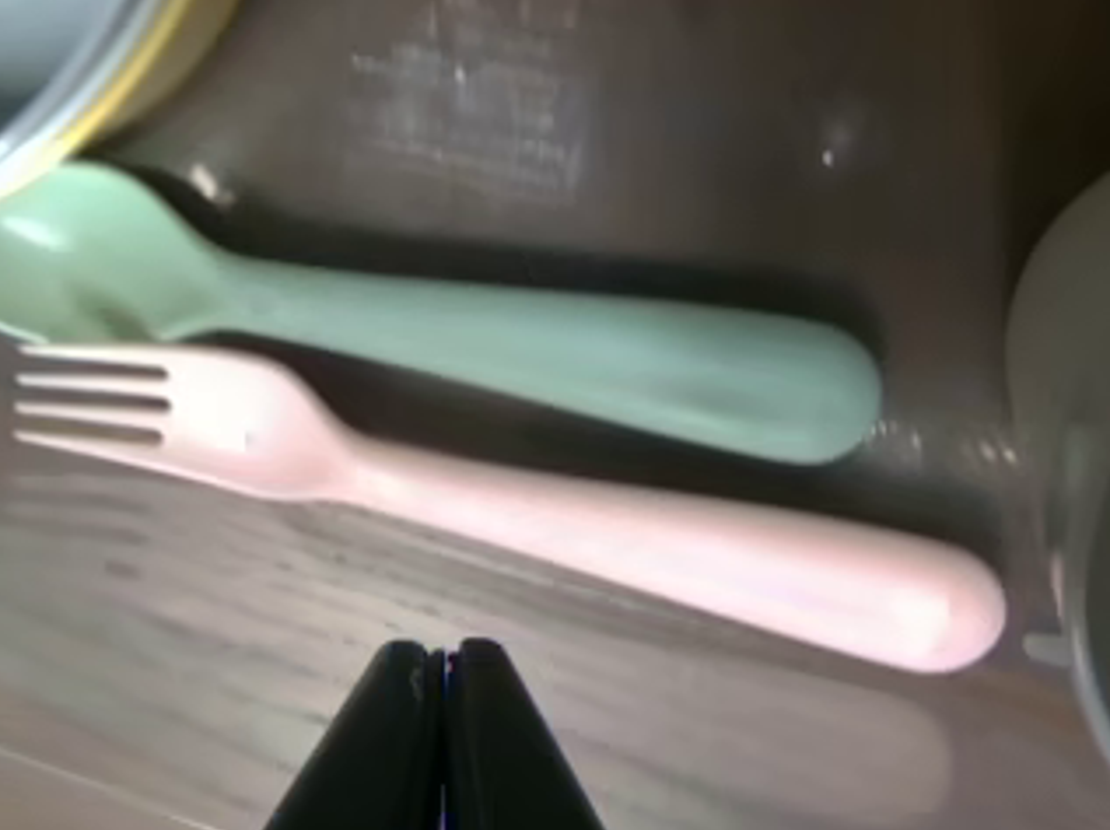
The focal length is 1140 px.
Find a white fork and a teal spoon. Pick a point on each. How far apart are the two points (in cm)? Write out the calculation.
White fork: pixel (211, 415), depth ≈ 19.5 cm
Teal spoon: pixel (71, 267), depth ≈ 19.7 cm
Offset in the image plane ≈ 3.5 cm
Depth offset = 19.7 − 19.5 = 0.2 cm
Total distance = √(offset in the image plane² + depth offset²) = √(3.5² + 0.2²) = 3.5 cm
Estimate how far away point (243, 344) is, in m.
0.20
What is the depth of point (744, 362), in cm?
17.6
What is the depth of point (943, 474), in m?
0.18
